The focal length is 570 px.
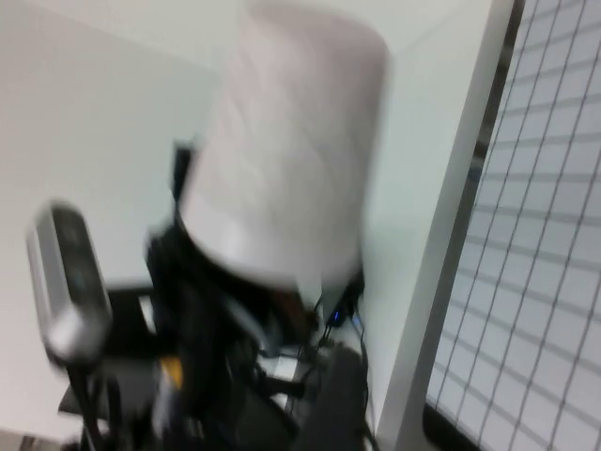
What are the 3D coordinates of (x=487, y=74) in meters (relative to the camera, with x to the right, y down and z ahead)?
(0.233, -0.189, 0.685)

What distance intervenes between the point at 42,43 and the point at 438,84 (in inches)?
33.04

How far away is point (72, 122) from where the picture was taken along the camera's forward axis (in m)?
1.199

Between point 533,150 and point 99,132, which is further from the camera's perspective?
point 99,132

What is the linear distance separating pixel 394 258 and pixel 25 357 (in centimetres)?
86.7

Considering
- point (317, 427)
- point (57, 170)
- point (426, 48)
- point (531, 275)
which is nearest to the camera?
point (317, 427)

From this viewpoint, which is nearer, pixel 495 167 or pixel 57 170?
pixel 495 167

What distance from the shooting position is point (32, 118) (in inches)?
46.51

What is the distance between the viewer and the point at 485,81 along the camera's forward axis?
685mm

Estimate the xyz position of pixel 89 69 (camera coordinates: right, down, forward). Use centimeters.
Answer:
(-42.7, -34.2, 120.1)

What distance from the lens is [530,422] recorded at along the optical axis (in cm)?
47.6

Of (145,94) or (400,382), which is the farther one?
(145,94)

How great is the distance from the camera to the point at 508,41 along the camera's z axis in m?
0.667

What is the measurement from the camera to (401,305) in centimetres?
72.1

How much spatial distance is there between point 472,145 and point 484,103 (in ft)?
0.169

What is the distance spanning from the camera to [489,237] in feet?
1.955

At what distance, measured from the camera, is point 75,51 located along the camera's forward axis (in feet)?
3.915

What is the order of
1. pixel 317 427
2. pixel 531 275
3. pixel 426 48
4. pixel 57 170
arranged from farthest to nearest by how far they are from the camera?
pixel 57 170 > pixel 426 48 > pixel 531 275 > pixel 317 427

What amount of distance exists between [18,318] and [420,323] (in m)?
0.896

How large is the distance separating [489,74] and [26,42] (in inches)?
37.08

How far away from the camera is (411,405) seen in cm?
67.9

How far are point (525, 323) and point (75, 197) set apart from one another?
985mm

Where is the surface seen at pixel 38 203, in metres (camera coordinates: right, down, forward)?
(-0.533, -0.061, 1.200)
